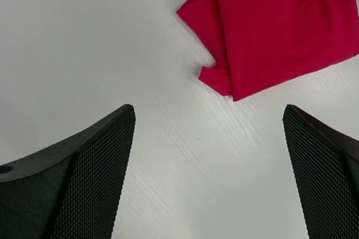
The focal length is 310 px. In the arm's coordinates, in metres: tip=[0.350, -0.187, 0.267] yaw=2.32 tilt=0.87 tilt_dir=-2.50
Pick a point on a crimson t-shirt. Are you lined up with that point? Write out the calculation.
Crimson t-shirt: pixel (278, 17)
Where the gripper would land, going straight down: (185, 85)
Error right in the image ≈ 0.107 m
Error up in the image ≈ 0.082 m
Image right, in the arm's axes = (cos(yaw), sin(yaw)) = (cos(2.32), sin(2.32)) = (-0.681, 0.732)
Image up, in the arm's axes = (-sin(yaw), cos(yaw)) = (-0.732, -0.681)
Move = error right × image right + error up × image up = 0.107 × (-0.681, 0.732) + 0.082 × (-0.732, -0.681) = (-0.133, 0.022) m
Goal = tip + move = (0.350, -0.187) + (-0.133, 0.022) = (0.217, -0.165) m
Distance to move = √((-0.133)² + 0.022²) = 0.135 m
Lined up (within 0.02 m)? 0.135 ≥ 0.02, so no
